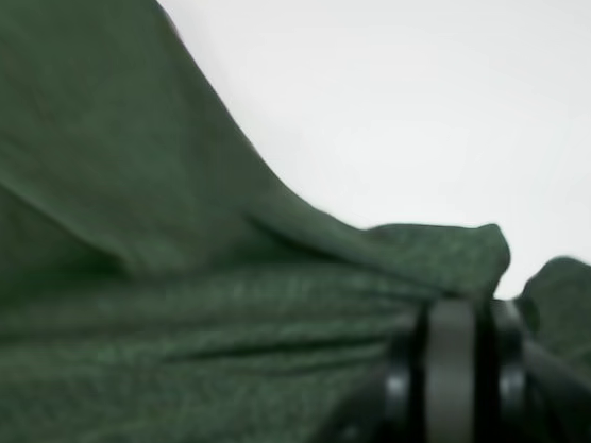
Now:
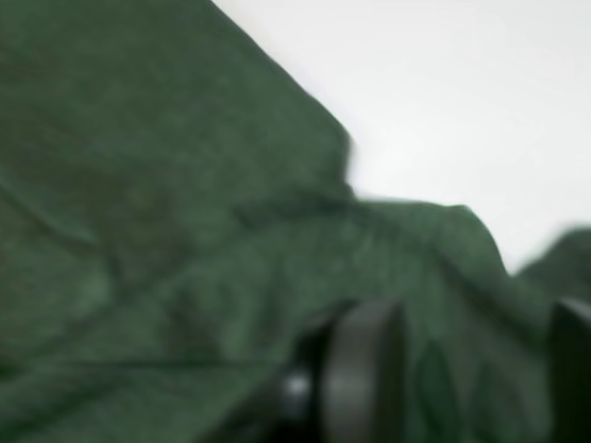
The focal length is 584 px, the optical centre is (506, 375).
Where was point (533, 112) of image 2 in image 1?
[518, 177]
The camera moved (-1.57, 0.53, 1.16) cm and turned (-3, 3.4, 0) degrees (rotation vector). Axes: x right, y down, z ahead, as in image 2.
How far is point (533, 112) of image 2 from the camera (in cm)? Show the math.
In image 1: (518, 177)
Lens distortion: small
Corrected for the turn = (518, 177) rotated by (3, -3.4, 0) degrees = (483, 142)
Parallax in x = 483 - 533 = -50 px
Pixels from centre = 483 - 506 = -23 px
Depth = (focal length · move right - pixels from centre · move ahead) / parallax = (584 · (-1.57) - (-23) · 1.16) / (-50) = (-916.88 - (-26.68)) / (-50) = -890.2 / (-50) = 17.8 cm
